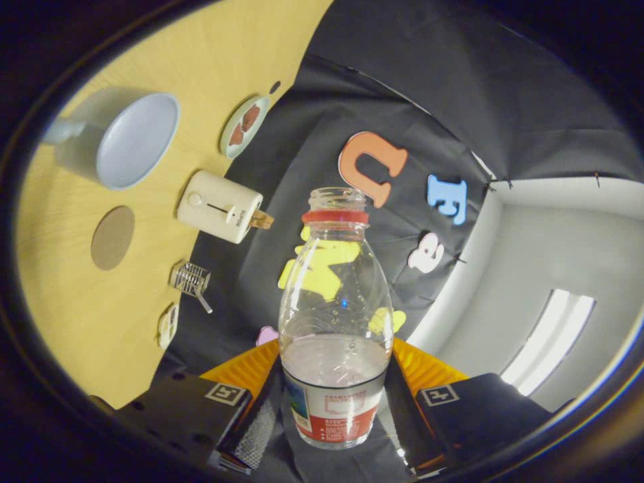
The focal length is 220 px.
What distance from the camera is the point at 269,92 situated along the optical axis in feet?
1.68

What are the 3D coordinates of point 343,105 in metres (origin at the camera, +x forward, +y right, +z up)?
(0.740, 0.075, 0.643)

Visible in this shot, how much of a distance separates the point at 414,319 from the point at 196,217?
53.01 inches

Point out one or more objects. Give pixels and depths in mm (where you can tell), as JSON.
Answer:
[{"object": "cup", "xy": [127, 140]}, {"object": "toaster", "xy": [220, 206], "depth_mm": 405}, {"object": "uncapped bottle", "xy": [335, 314], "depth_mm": 91}, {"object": "wooden table", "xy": [80, 314]}, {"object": "round coaster", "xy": [113, 237]}]

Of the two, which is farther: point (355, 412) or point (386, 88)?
point (386, 88)

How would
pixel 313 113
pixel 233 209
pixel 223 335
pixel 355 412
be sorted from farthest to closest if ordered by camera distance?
1. pixel 223 335
2. pixel 313 113
3. pixel 233 209
4. pixel 355 412

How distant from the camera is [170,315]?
1.705 ft

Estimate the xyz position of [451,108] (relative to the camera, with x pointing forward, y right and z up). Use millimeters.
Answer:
(702, 579, 722)

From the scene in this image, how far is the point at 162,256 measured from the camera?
0.41 meters

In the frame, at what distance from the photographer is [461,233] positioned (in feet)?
3.82

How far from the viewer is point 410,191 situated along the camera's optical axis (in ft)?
3.17

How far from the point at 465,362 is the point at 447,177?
173.8 centimetres

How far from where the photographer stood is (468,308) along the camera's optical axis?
5.087 ft

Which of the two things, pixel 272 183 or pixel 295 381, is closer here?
pixel 295 381

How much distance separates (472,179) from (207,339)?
1747 mm

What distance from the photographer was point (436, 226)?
1076mm

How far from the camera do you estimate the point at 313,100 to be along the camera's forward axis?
0.70 meters

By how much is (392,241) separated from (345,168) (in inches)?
17.70
